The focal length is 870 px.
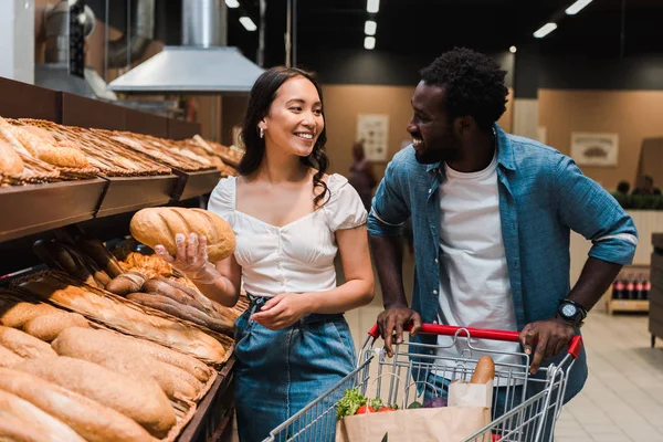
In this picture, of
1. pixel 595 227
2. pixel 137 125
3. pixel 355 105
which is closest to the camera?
pixel 595 227

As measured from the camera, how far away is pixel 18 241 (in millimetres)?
3191

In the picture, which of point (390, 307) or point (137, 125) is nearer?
point (390, 307)

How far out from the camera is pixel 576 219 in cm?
238

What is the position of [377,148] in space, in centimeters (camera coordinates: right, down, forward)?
(51, -80, 958)

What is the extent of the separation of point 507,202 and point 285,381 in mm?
861

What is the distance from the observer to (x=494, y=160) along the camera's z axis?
2.43m

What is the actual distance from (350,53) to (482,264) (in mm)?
7602

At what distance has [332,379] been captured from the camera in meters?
2.63

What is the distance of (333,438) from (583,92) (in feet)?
28.1

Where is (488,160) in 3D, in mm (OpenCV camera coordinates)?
(440, -168, 2422)

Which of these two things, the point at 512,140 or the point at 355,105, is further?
the point at 355,105

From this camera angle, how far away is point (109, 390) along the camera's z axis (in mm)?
1818

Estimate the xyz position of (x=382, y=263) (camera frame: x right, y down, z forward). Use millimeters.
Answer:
(161, 134, 2721)

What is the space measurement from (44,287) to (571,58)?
8548 mm

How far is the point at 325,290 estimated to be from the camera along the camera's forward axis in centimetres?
265

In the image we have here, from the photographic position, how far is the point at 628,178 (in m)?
10.0

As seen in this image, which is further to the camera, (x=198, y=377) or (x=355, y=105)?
(x=355, y=105)

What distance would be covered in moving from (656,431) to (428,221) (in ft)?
11.2

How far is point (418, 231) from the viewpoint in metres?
2.56

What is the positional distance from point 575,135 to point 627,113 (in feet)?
2.37

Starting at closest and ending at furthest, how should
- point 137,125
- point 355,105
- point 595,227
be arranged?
point 595,227
point 137,125
point 355,105

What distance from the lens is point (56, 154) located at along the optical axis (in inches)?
93.7
